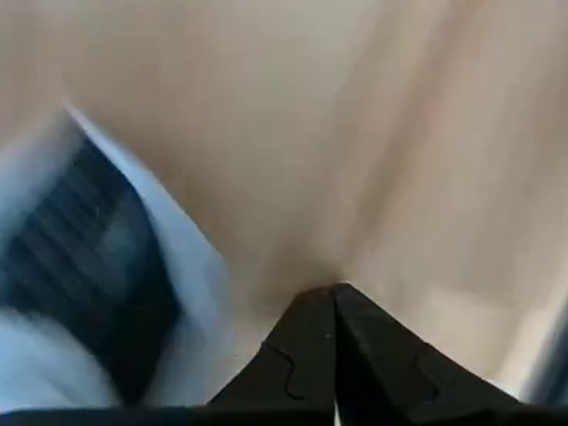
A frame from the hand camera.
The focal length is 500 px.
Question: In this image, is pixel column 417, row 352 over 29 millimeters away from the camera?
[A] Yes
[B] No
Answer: [A]

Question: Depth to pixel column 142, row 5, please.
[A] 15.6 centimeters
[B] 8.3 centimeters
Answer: [B]

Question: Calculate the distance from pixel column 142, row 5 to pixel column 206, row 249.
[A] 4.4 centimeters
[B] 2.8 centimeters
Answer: [A]

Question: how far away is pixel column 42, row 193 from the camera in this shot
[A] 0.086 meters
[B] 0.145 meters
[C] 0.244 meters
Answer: [A]

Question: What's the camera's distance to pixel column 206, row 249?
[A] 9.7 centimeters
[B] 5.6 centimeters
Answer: [A]

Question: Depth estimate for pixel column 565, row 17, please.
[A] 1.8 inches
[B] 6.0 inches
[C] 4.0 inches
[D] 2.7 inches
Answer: [C]

